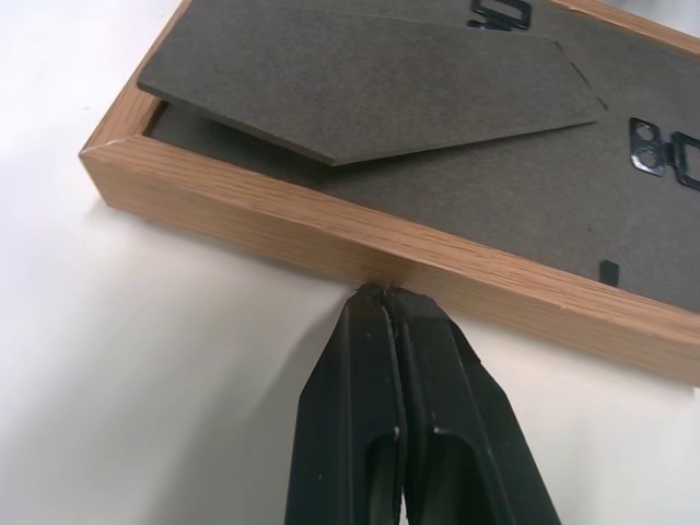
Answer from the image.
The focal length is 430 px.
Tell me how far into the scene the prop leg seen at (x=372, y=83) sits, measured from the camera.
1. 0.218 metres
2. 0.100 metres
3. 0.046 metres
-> 2
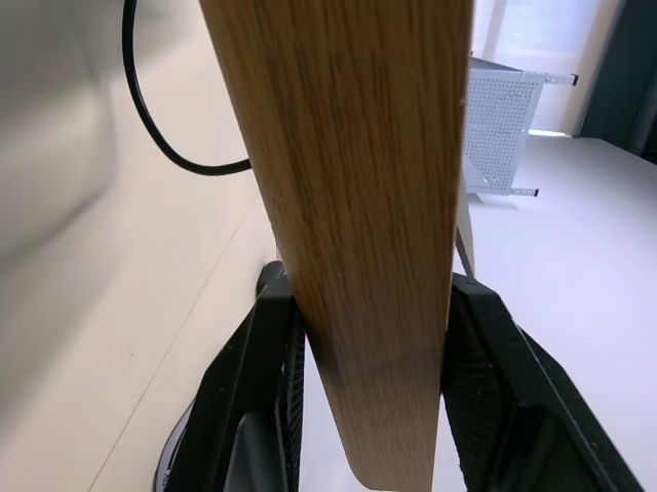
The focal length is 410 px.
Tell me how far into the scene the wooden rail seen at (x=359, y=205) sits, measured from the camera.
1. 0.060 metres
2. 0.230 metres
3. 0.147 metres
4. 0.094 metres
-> 1
